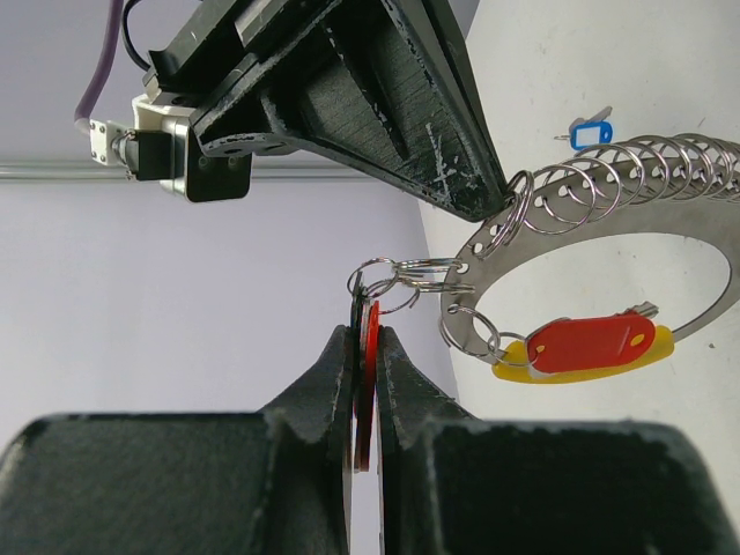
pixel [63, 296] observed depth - 75 centimeters
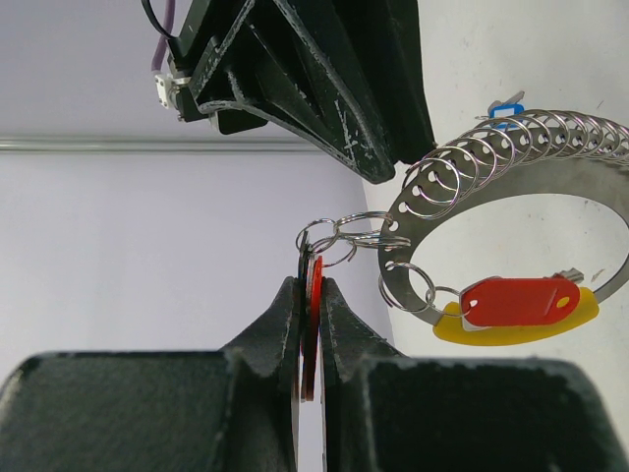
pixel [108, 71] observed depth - 71 centimeters
